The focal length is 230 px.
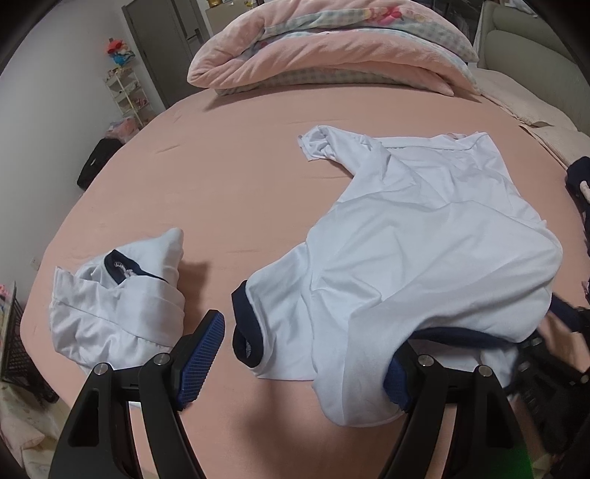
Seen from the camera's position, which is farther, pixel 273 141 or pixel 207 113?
pixel 207 113

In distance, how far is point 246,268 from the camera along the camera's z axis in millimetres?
226

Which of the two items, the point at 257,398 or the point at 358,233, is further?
the point at 358,233

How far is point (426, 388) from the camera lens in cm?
5.4

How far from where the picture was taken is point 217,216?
0.288 metres

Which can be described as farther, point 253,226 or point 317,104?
point 317,104

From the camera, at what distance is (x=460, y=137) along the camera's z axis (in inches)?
11.72

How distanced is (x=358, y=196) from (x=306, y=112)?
0.332m

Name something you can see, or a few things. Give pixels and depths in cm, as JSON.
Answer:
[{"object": "white shirt", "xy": [424, 236], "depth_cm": 16.0}, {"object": "bed", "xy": [220, 177], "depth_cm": 35.0}]

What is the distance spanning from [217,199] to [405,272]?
0.264 metres

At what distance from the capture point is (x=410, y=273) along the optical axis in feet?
0.476

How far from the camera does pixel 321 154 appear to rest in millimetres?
325

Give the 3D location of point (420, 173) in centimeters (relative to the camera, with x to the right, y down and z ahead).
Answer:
(16.1, -8.8, 25.6)

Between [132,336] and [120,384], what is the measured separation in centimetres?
9.7

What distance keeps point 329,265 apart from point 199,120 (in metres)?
0.690

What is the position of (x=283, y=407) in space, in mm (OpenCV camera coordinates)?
(-8, 123, 135)

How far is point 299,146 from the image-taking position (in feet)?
1.188

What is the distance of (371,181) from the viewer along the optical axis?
0.805 feet
